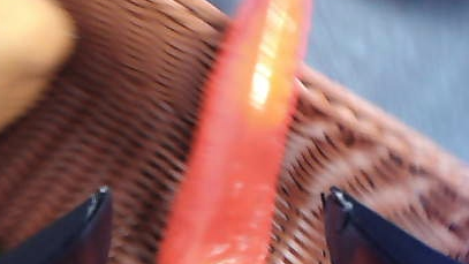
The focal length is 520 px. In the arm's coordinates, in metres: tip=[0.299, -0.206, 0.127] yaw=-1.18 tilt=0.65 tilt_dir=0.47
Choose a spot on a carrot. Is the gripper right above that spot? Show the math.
Carrot: at (212, 258)
Going straight down, the gripper lands at: (227, 219)
Gap right in the picture ~ -0.005 m
Gap up in the picture ~ -0.013 m
Picture right, in the arm's axes = (cos(yaw), sin(yaw)) = (cos(-1.18), sin(-1.18)) = (0.381, -0.925)
Picture up, in the arm's axes = (-sin(yaw), cos(yaw)) = (0.925, 0.381)
Move = gap right * picture right + gap up * picture up = -0.005 * (0.381, -0.925) + (-0.013) * (0.925, 0.381) = (-0.014, 0.000) m
New position = tip + move = (0.299, -0.206) + (-0.014, 0.000) = (0.285, -0.206) m
Length of the move = sqrt((-0.014)**2 + 0.000**2) = 0.014 m
Lined up (within 0.02 m)? 0.014 < 0.02, so yes
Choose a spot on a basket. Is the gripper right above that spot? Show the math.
Basket: at (114, 118)
Going straight down, the gripper lands at: (227, 219)
Gap right in the picture ~ -0.057 m
Gap up in the picture ~ 0.053 m
Picture right, in the arm's axes = (cos(yaw), sin(yaw)) = (cos(-1.18), sin(-1.18)) = (0.381, -0.925)
Picture up, in the arm's axes = (-sin(yaw), cos(yaw)) = (0.925, 0.381)
Move = gap right * picture right + gap up * picture up = -0.057 * (0.381, -0.925) + 0.053 * (0.925, 0.381) = (0.027, 0.073) m
New position = tip + move = (0.299, -0.206) + (0.027, 0.073) = (0.326, -0.133) m
Length of the move = sqrt(0.027**2 + 0.073**2) = 0.078 m
Lined up (within 0.02 m)? 0.078 >= 0.02, so no
